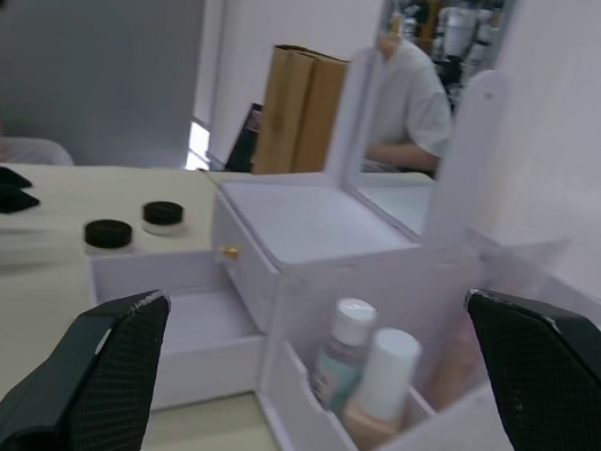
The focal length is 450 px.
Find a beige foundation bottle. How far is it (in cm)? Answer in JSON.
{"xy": [373, 415], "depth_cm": 24.4}
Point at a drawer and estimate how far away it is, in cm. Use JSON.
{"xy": [252, 274], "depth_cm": 32.5}
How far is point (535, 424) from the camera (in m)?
0.077
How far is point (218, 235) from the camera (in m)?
0.396
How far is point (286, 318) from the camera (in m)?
0.308
